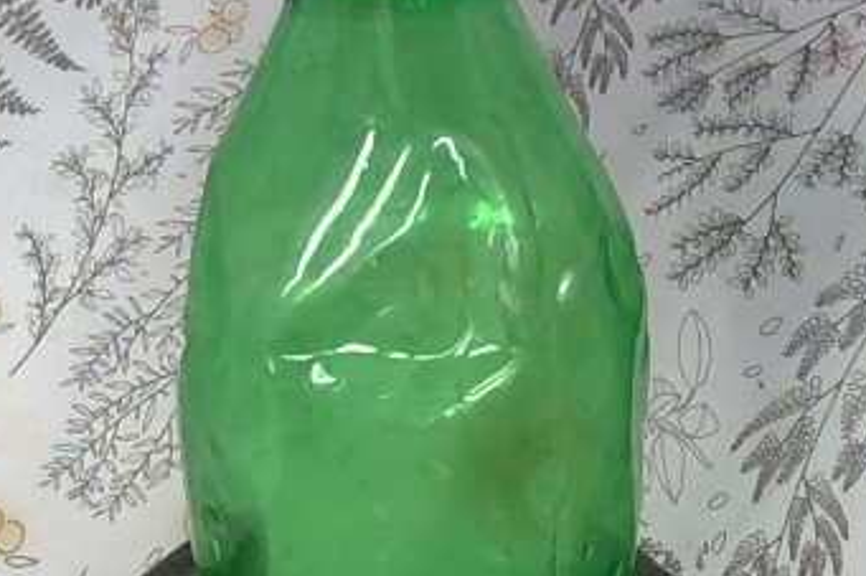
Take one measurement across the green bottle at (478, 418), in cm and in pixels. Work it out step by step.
True span: about 5.0 cm
Endpoints: (181, 418), (641, 418)
Apparent span = 641 - 181 = 460 px
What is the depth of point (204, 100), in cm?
28.4
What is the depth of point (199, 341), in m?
0.103
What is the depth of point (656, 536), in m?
0.247
